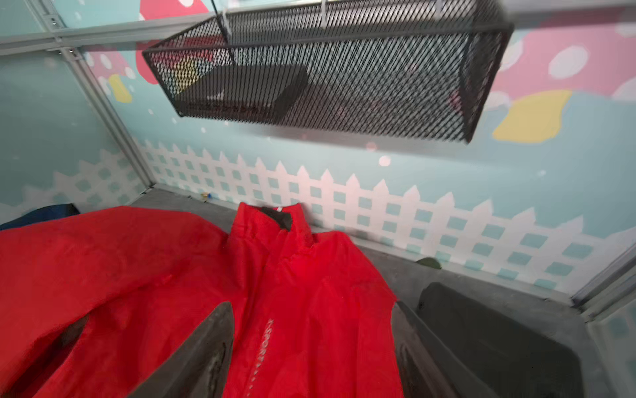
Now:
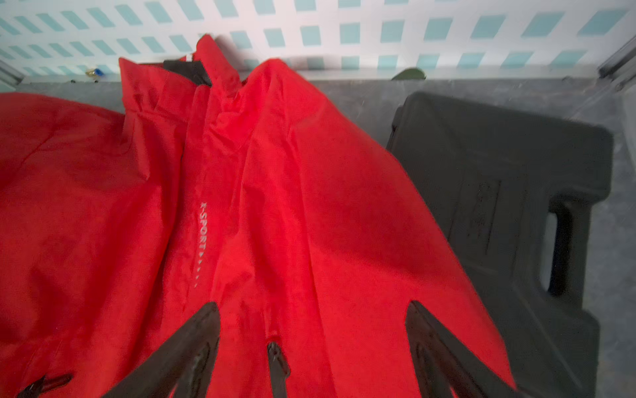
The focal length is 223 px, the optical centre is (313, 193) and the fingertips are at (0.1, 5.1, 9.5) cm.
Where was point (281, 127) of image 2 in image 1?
[342, 281]
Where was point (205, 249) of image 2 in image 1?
[262, 361]
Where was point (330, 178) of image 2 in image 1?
[379, 330]
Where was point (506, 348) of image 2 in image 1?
out of view
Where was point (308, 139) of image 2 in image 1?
[366, 299]
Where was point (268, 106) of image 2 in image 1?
[335, 263]
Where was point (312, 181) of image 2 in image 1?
[367, 332]
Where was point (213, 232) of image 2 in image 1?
[272, 347]
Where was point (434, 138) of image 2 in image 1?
[450, 321]
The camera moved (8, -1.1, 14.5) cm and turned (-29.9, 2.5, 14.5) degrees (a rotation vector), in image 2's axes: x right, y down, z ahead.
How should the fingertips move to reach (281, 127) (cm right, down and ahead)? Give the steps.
Match in image 1: (342, 281)
Lens distortion: small
Without the rotation = (342, 281) rotated by (29.9, -2.5, -14.5) degrees = (336, 153)
Parallax in x = 336 - 281 = 55 px
Pixels from centre = 336 - 313 = 23 px
Depth = (focal length · move right - pixels from centre · move ahead) / parallax = (223 · 8 - 23 · 14.5) / 55 = (1784 - 333.5) / 55 = 1450.5 / 55 = 26.4 cm
Right of the camera ≈ -3.8 cm
Down from the camera ≈ -7.2 cm
From the fingertips = (right, down, depth) - fingertips = (-3.8, -7.2, 26.4) - (0.1, 5.1, 9.5) = (-3.9, -12.3, 16.9) cm
Between the fingers? no
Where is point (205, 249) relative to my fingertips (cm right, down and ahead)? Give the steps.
Match in image 1: (262, 361)
Lens distortion: small
Without the rotation = (262, 361) rotated by (29.9, -2.5, -14.5) degrees = (285, 229)
Parallax in x = 285 - 205 = 80 px
Pixels from centre = 285 - 313 = -28 px
Depth = (focal length · move right - pixels from centre · move ahead) / parallax = (223 · 8 - (-28) · 14.5) / 80 = (1784 - (-406)) / 80 = 2190 / 80 = 27.4 cm
Right of the camera ≈ -13.2 cm
Down from the camera ≈ 6.5 cm
From the fingertips = (right, down, depth) - fingertips = (-13.2, 6.5, 27.4) - (0.1, 5.1, 9.5) = (-13.3, 1.4, 17.9) cm
Between the fingers? no
